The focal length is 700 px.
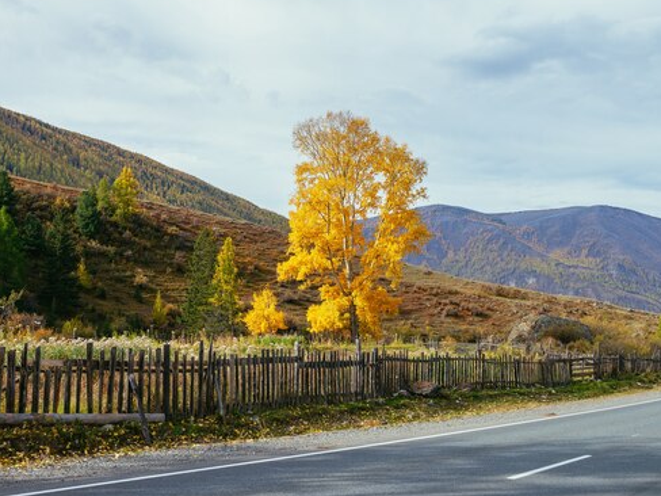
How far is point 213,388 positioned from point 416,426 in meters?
4.67

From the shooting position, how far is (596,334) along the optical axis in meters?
48.6

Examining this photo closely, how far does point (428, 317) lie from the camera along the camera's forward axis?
7089cm

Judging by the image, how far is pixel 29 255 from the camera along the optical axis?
6487 cm

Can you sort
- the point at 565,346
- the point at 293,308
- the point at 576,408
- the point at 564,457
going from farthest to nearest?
the point at 293,308
the point at 565,346
the point at 576,408
the point at 564,457

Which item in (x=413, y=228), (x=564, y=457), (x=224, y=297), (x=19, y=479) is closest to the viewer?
(x=19, y=479)

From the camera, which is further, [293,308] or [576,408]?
[293,308]

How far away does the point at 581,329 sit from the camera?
4588cm

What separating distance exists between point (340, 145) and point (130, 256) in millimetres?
46957

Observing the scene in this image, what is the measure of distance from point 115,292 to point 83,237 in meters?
12.0

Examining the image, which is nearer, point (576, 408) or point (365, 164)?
point (576, 408)

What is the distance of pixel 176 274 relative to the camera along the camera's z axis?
2919 inches

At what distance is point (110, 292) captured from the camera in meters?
64.7

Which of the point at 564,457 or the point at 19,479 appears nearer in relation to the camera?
the point at 19,479

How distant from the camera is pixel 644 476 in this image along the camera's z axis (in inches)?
375

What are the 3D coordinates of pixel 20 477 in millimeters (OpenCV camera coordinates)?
(-4010, 2977, 9315)

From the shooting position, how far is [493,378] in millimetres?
25528

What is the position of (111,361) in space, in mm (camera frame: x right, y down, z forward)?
(-3984, 2061, 13018)

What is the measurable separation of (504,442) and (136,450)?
21.2ft

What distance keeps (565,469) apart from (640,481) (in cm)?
108

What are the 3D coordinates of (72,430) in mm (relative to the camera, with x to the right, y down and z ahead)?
(-4340, 3067, 12055)

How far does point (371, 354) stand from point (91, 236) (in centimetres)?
6152

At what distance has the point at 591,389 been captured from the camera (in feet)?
96.7
